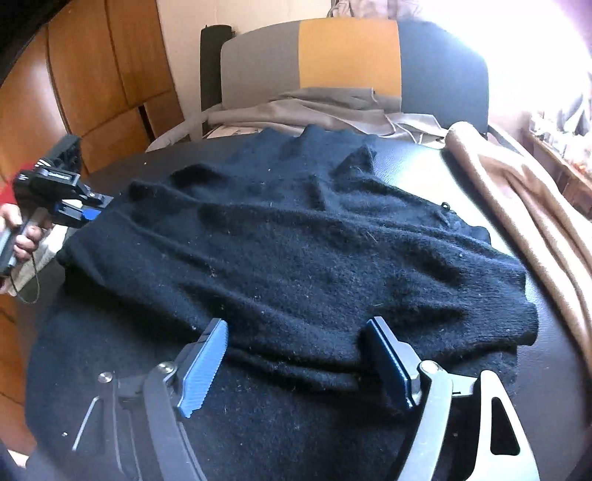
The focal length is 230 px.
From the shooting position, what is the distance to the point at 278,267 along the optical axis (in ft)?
0.442

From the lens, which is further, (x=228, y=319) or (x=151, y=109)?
(x=151, y=109)

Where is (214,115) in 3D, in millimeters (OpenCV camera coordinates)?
(-325, -575, 748)

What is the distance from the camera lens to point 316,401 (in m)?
0.096

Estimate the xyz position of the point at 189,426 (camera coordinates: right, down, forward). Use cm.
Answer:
(-5.8, 9.3, 8.9)

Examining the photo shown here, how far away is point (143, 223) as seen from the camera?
177 mm

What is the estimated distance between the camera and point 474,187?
8.27 inches

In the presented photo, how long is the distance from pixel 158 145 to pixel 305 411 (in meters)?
0.830

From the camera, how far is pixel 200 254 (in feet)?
0.467

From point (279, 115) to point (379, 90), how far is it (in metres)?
0.388

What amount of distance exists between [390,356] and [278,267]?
0.081 m

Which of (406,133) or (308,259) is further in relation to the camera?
(406,133)

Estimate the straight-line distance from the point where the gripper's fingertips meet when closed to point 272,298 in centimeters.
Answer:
2.1

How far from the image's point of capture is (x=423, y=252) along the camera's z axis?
5.03 inches

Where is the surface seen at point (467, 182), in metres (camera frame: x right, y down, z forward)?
(0.228, -0.099, 0.225)

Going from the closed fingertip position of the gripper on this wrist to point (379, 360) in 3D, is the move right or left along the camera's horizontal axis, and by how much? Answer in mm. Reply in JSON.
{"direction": "right", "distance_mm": 37}

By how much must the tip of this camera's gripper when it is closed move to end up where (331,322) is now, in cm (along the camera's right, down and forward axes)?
(1.8, -0.3, -1.4)

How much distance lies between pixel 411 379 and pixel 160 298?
132 mm

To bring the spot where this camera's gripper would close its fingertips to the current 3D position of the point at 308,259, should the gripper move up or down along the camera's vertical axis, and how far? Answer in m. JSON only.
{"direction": "up", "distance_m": 0.035}

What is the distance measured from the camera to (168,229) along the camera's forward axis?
0.166 m

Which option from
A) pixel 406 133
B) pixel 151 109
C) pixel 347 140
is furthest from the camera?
pixel 151 109

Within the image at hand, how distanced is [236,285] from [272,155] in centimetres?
21.1

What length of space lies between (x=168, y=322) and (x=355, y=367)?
10.5 cm

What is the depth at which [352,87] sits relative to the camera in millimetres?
573

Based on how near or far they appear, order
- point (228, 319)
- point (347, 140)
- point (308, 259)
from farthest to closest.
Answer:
point (347, 140)
point (308, 259)
point (228, 319)

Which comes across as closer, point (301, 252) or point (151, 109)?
point (301, 252)

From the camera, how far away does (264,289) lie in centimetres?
12.5
